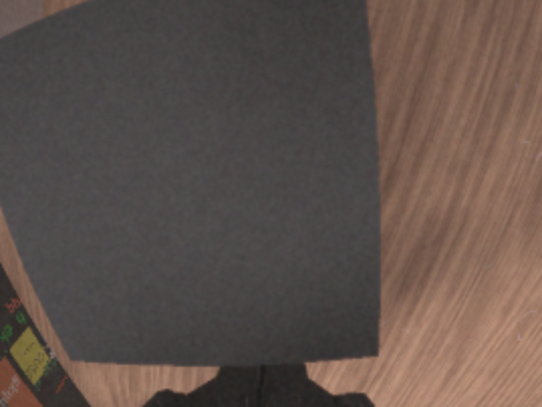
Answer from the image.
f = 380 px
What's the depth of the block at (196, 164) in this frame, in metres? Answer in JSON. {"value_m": 0.041}
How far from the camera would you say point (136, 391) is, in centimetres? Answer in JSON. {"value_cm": 13.2}
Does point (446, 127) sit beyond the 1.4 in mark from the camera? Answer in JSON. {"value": true}
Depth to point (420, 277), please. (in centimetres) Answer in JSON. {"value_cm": 10.2}
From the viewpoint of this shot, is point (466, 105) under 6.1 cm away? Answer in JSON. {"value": false}
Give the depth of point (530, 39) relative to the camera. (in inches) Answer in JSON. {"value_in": 2.9}
